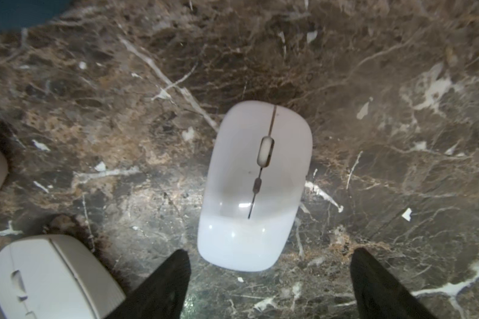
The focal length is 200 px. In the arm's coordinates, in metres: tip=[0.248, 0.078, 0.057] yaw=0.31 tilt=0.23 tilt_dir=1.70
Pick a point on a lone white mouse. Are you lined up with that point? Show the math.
Lone white mouse: at (254, 184)
Where the gripper would land: (269, 225)
Gap right in the image: about -0.009 m
Gap up in the image: about 0.026 m
Image right, in the arm's axes = (cos(yaw), sin(yaw)) = (cos(0.31), sin(0.31)) = (0.952, 0.305)
Image up, in the arm's axes = (-sin(yaw), cos(yaw)) = (-0.305, 0.952)
Move = gap right * image right + gap up * image up = -0.009 * (0.952, 0.305) + 0.026 * (-0.305, 0.952) = (-0.016, 0.022) m
Target = tip + move = (0.248, 0.078) + (-0.016, 0.022) = (0.232, 0.100) m
Distance to move = sqrt((-0.016)^2 + 0.022^2) = 0.027 m
Lined up (within 0.02 m)? 0.027 >= 0.02, so no
